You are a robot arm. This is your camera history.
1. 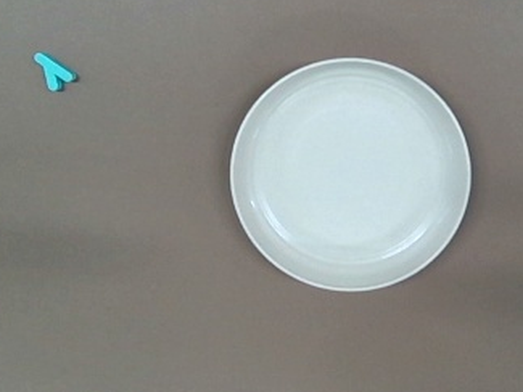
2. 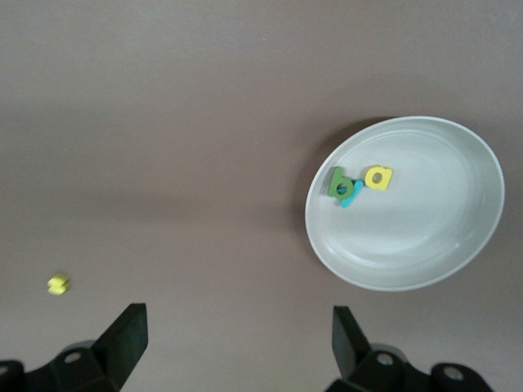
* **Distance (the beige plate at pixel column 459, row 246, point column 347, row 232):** 12.4 centimeters.
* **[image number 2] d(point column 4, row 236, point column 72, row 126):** 18.9 centimeters.
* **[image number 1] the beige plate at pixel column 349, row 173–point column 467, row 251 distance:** 12.6 centimeters.
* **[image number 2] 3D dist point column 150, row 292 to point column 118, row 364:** 32.2 centimeters.
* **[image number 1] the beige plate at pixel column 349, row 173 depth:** 52.8 centimeters.
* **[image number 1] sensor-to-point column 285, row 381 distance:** 59.3 centimeters.
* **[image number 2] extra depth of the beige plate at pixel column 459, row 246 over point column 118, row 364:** 22.9 centimeters.
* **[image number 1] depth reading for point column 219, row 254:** 57.0 centimeters.
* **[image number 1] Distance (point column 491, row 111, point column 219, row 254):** 26.8 centimeters.
